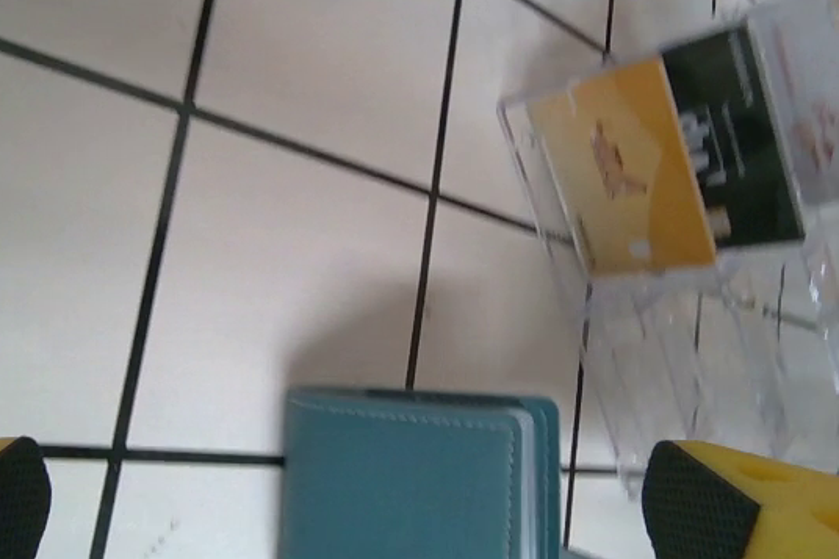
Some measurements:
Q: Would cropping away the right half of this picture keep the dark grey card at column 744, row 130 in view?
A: No.
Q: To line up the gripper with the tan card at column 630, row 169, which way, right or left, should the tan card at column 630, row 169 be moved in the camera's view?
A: Left.
